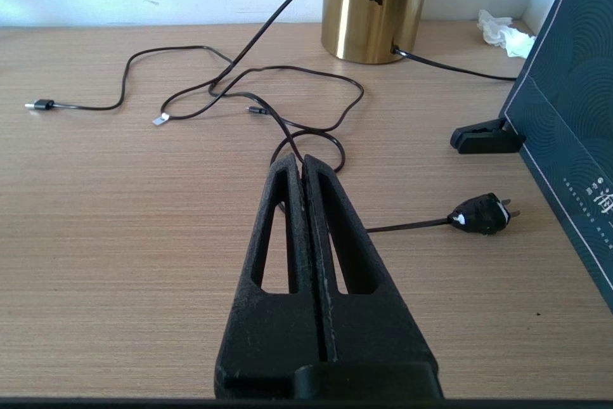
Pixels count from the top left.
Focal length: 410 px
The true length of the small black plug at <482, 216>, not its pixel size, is 5 centimeters.
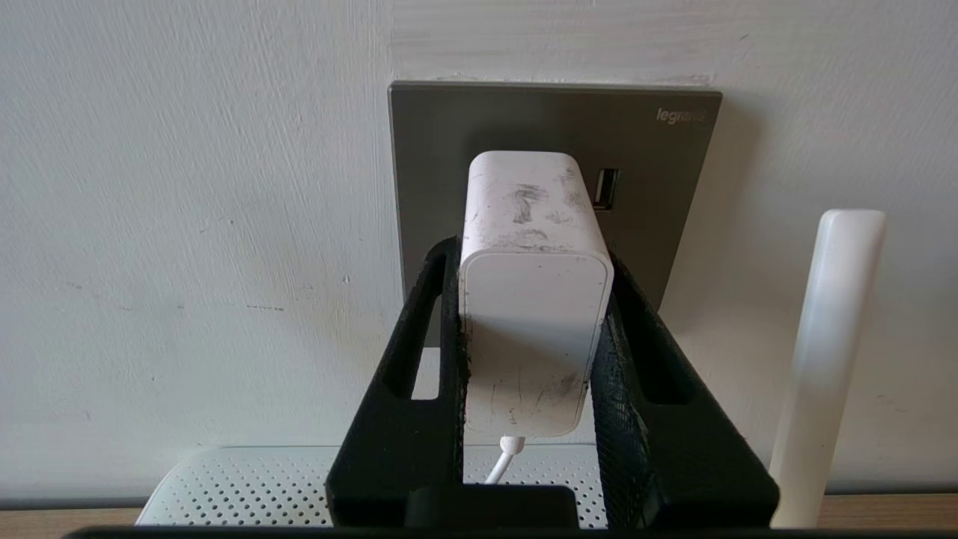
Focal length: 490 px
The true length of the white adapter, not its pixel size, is 7 centimeters.
